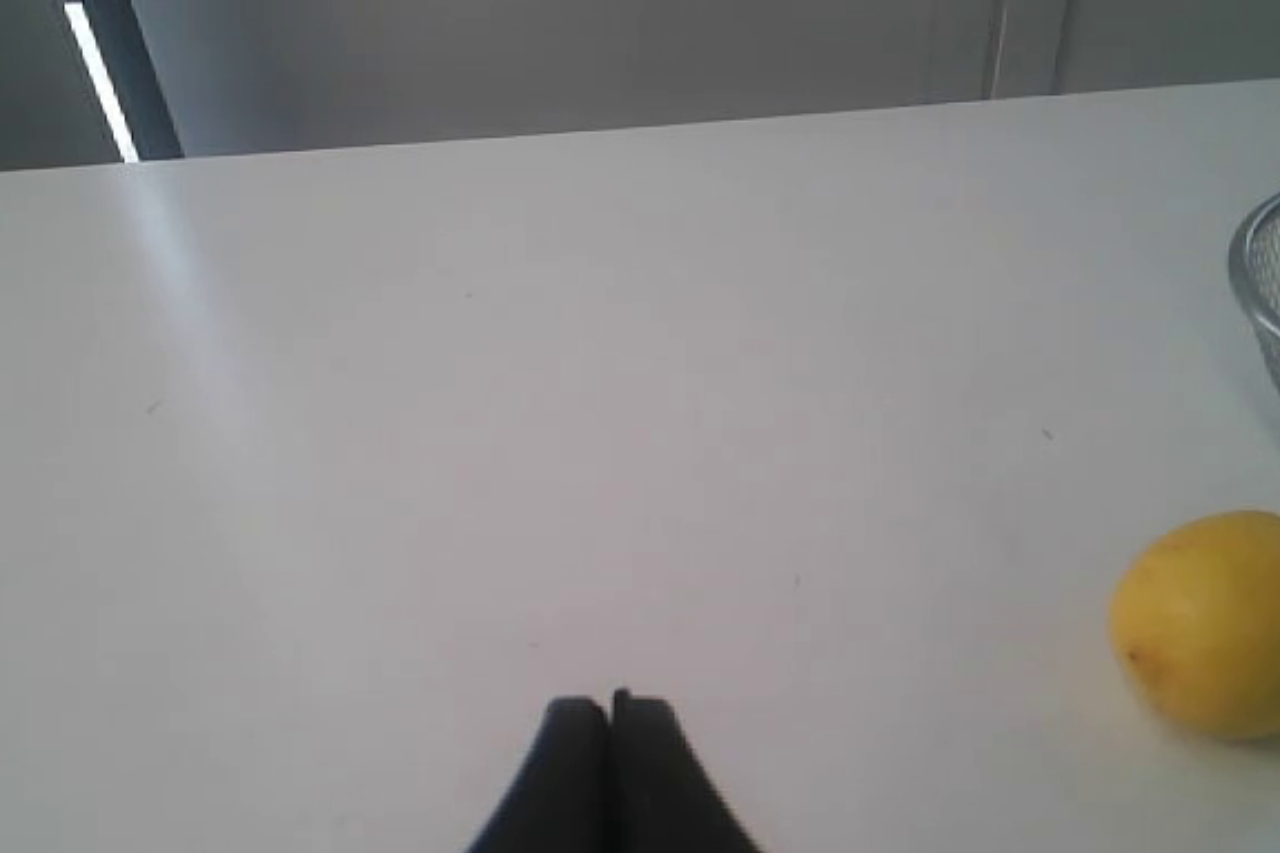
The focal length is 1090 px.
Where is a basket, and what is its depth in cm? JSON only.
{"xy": [1272, 239], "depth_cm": 38.0}
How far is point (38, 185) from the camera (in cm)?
72.3
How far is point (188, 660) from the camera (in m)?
0.344
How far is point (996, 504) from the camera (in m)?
0.374
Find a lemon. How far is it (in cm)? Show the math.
Pixel: (1212, 602)
Edge pixels: (1208, 517), (1208, 731)
Size in the image = 731 - 517 = 214 px
Actual size: about 5.4 cm
Depth = focal length * actual size / size in the image = 1090 * 5.4 / 214 = 27.5 cm
